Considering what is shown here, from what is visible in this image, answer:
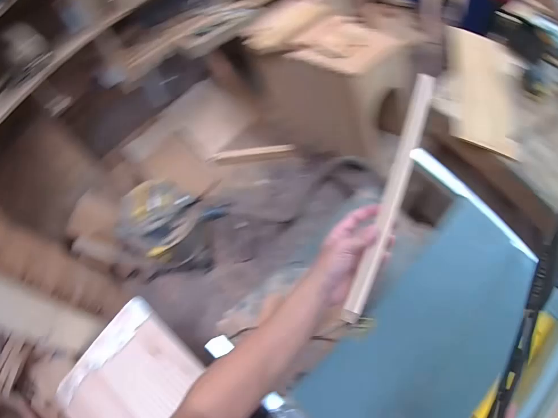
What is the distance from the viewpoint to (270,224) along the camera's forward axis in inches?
66.83

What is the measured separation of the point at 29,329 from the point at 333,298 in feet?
4.072

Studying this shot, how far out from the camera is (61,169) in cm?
114.3

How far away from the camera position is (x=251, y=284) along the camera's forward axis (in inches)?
63.57

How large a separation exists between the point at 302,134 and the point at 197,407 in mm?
1499

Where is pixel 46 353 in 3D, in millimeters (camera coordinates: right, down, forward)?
(-1025, 583, 1185)

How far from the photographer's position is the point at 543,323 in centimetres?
51.1

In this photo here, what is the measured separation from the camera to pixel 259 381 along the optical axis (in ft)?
1.236

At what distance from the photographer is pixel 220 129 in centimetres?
185.3

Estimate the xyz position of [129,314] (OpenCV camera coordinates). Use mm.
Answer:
(-520, 352, 1097)

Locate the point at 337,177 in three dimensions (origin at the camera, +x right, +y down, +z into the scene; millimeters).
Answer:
(307, -168, 1830)

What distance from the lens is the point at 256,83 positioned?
1675mm

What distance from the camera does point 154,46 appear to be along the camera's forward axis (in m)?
1.208

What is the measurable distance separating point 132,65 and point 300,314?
1.193 meters

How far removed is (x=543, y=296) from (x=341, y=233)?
28.1 centimetres

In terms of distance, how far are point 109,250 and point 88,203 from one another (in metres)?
0.223

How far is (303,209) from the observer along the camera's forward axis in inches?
67.76
